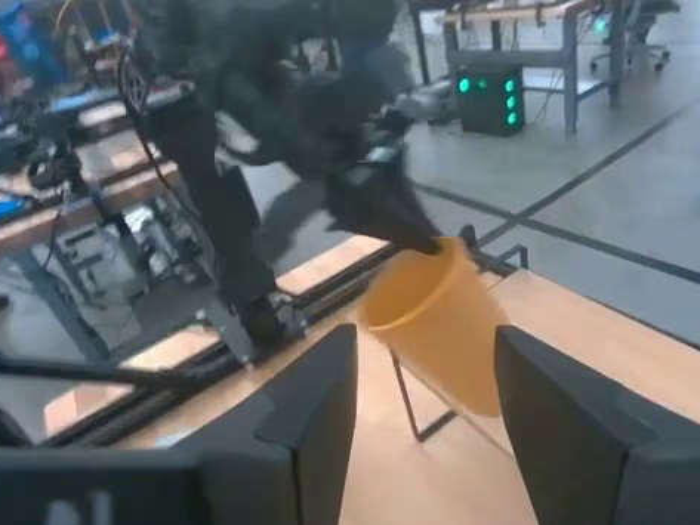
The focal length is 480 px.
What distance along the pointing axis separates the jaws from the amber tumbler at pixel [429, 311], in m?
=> 0.178 meters
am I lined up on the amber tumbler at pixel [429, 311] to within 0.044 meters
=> no
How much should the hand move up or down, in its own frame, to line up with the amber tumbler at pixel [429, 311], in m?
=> down 0.079 meters
